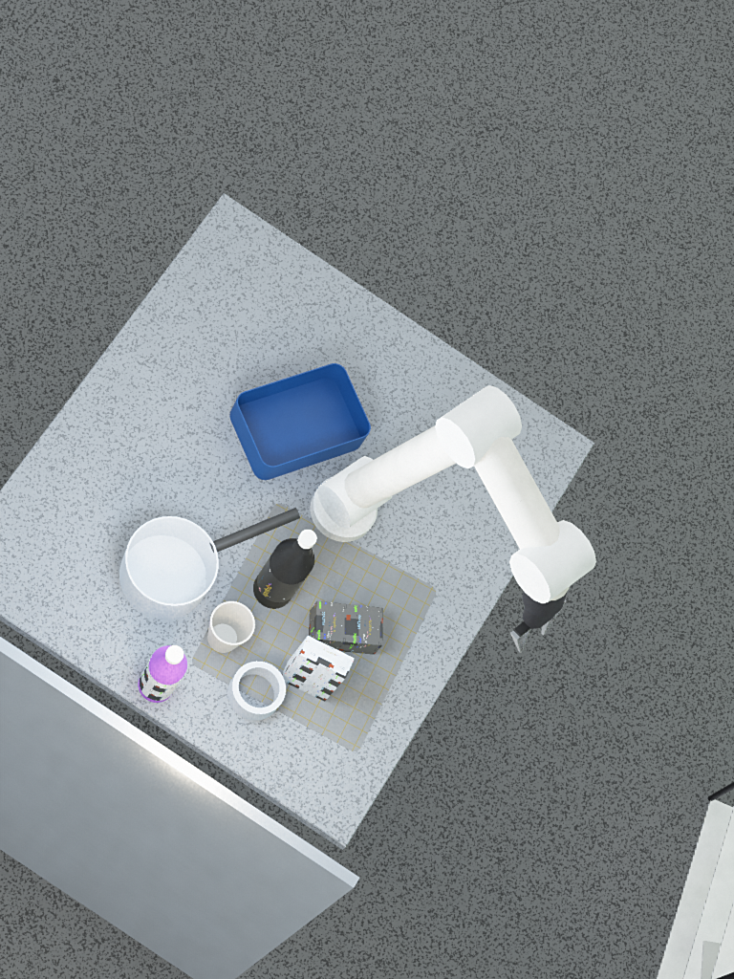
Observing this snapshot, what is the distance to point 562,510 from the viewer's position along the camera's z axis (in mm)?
5451

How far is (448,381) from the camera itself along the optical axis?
4.52m

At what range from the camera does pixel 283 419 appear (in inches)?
173.30

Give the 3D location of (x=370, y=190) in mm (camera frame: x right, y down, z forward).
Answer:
(8, -732, 5621)

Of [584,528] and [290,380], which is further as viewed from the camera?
[584,528]

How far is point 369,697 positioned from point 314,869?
0.54 m

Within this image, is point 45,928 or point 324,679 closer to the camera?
point 324,679

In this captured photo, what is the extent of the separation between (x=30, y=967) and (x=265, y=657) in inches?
40.25

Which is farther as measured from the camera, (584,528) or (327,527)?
(584,528)

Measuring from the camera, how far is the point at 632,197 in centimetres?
580.0

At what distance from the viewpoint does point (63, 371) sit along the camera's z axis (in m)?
5.26

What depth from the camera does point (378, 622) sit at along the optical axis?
4.24 meters

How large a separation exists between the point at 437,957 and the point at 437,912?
0.321 feet

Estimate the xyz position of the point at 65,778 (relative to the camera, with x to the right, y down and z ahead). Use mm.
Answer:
(-544, 522, 4139)

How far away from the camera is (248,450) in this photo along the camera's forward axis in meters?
4.34

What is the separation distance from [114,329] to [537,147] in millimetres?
1216

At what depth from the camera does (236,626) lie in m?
4.22
